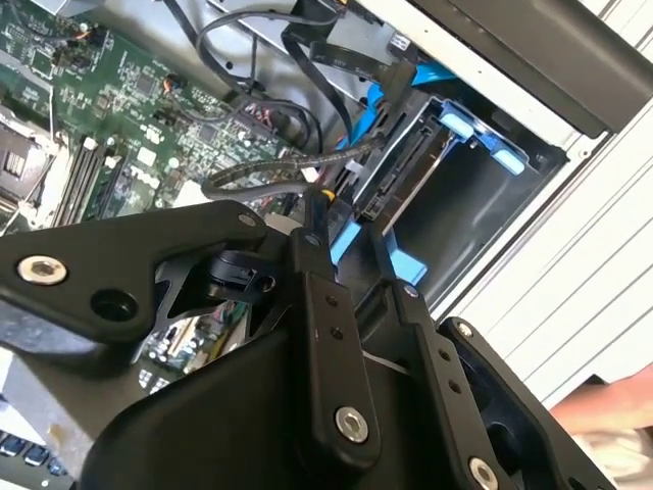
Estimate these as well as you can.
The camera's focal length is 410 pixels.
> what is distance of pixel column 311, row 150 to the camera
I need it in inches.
13.4 inches from the camera.
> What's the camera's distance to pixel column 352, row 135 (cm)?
The camera is 25.3 centimeters from pixel column 352, row 135.
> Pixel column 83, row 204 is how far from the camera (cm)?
The camera is 34.4 centimeters from pixel column 83, row 204.
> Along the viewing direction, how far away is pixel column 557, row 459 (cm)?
It's about 8.3 centimeters away.
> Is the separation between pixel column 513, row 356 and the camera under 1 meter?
yes
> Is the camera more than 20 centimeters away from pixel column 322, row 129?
yes
